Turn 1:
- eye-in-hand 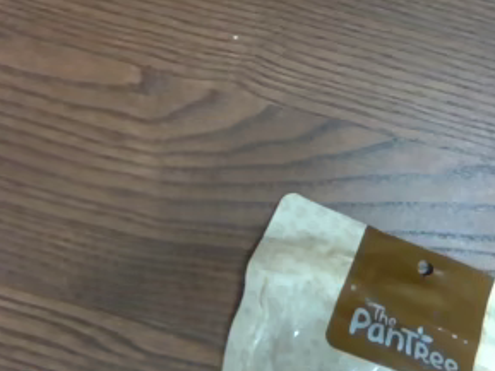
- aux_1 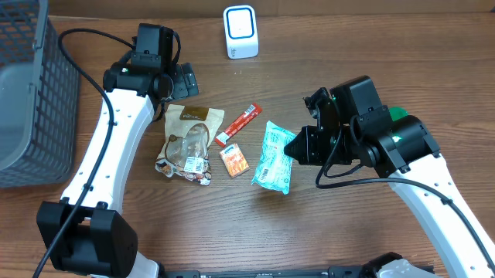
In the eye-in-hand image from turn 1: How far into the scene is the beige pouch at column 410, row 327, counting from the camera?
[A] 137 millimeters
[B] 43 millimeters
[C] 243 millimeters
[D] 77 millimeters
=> C
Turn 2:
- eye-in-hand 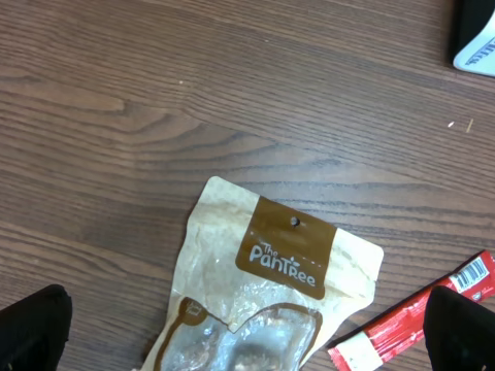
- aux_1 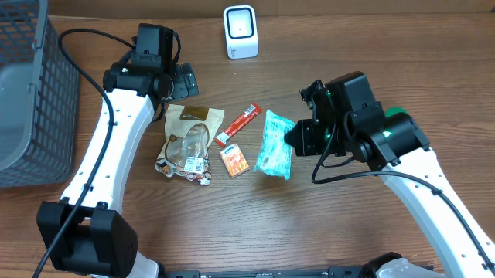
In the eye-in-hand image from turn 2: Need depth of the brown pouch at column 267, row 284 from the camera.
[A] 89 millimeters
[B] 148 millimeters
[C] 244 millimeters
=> C
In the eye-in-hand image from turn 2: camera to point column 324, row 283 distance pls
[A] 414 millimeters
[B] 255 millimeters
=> B
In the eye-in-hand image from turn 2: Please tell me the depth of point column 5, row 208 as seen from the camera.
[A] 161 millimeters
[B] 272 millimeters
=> B
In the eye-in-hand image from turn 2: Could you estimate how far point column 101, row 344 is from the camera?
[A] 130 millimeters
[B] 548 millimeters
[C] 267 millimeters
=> C
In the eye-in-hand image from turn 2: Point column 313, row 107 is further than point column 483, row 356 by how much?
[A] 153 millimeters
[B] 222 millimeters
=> B
